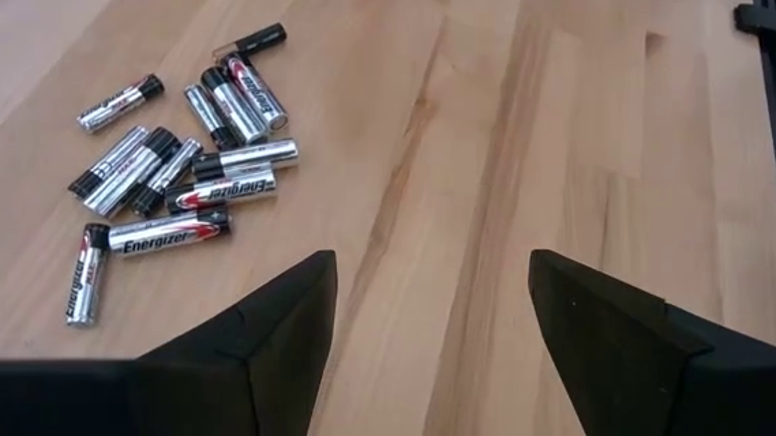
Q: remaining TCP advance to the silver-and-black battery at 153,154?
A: Approx. 10.6cm
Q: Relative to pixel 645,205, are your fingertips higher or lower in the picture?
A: Lower
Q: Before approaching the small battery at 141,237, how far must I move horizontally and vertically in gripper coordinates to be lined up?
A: Left: 12.1cm / down: 2.8cm
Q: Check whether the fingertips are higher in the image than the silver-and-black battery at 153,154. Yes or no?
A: No
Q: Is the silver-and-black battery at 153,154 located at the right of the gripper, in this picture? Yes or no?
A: No
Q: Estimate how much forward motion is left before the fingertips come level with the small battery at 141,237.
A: Approx. 7.9cm
